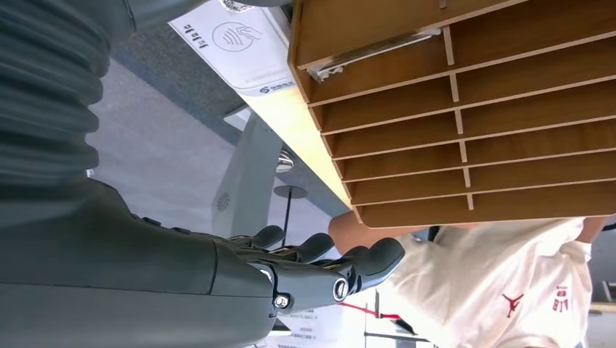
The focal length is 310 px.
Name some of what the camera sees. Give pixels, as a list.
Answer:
- room key card (378, 49)
- white card reader (240, 40)

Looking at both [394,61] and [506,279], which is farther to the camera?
[506,279]

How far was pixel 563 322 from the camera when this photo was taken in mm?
689

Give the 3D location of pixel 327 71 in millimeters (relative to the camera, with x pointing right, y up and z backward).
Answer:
(15, 75, -219)

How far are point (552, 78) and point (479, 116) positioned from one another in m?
0.05

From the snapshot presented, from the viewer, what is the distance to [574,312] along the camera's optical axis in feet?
2.29

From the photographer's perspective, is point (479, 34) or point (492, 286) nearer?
point (479, 34)

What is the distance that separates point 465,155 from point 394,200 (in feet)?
0.23

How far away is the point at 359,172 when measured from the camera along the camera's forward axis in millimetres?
269

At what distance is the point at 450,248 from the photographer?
2.364 feet

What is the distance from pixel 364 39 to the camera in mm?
192

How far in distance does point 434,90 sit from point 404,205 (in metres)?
0.12

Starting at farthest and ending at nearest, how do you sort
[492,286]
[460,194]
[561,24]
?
1. [492,286]
2. [460,194]
3. [561,24]

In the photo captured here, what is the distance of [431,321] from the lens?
2.220 feet

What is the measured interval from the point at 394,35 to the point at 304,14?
0.07 m

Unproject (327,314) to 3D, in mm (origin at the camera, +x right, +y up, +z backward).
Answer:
(297, -1929, -4408)

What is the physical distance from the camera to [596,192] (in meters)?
0.24

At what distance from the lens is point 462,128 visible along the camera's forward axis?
0.713 ft
